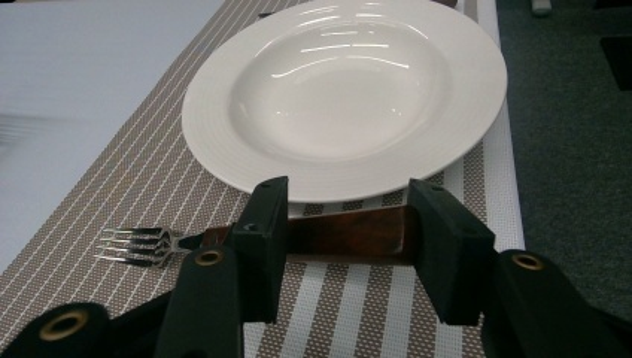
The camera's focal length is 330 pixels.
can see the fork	Y
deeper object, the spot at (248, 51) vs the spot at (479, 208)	spot at (248, 51)
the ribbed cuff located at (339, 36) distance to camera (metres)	Not in the image
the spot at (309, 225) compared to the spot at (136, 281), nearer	spot at (309, 225)
